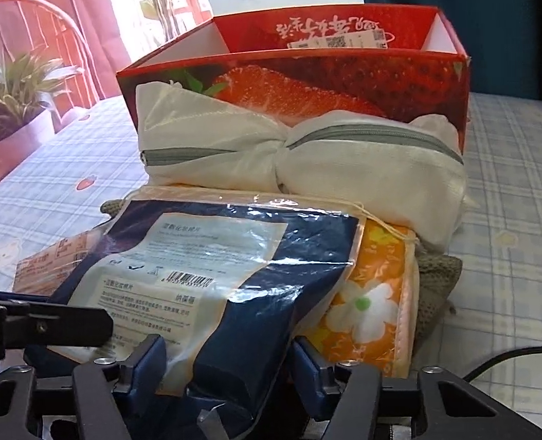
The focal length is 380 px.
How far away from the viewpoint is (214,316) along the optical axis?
14.0 cm

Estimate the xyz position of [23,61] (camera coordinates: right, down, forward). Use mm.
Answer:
(-422, -294, 533)

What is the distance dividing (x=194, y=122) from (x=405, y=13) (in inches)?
11.94

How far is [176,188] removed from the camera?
26.9 centimetres

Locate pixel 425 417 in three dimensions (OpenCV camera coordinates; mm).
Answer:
(32, 38, 66)

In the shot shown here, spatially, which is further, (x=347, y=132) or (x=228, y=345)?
(x=347, y=132)

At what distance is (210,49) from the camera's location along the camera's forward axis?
1.526 feet

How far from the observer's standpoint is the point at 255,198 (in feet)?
0.750

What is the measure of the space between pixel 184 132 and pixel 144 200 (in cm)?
7.0

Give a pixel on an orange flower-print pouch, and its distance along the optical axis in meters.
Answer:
(374,303), 0.185 meters

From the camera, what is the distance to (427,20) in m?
0.391

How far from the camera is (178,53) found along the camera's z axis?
410 millimetres

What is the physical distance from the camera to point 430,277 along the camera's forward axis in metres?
0.228

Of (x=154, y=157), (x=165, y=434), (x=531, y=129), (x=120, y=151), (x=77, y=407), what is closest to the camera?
(x=77, y=407)

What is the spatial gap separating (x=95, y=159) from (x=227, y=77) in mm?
278

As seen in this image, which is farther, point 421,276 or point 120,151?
point 120,151

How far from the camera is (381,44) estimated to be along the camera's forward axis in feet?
1.413

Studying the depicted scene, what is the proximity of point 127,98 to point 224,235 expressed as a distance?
22.3 cm
